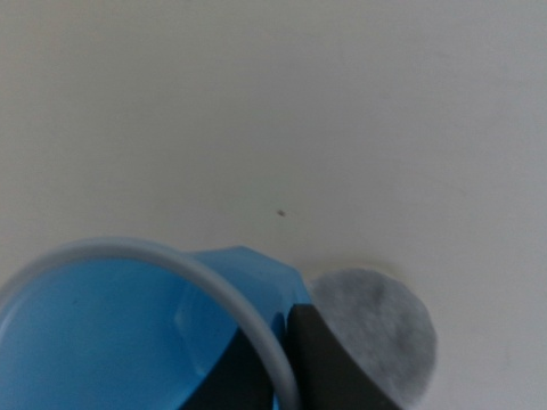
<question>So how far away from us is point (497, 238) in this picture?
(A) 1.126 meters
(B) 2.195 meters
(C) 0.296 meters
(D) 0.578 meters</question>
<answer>(C)</answer>
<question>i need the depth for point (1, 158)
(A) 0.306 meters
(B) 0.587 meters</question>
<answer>(A)</answer>
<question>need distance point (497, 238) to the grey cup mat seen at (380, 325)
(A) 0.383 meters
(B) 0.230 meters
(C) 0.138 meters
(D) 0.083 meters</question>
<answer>(D)</answer>
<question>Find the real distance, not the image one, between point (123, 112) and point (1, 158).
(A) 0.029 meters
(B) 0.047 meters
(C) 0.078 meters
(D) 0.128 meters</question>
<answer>(C)</answer>
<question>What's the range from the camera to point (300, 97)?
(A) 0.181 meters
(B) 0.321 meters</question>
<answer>(B)</answer>
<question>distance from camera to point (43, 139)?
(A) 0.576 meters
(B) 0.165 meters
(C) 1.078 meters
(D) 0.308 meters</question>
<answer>(D)</answer>
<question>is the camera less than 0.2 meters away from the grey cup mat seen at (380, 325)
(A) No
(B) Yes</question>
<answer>(A)</answer>
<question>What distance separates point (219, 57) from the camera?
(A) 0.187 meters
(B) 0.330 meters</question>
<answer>(B)</answer>
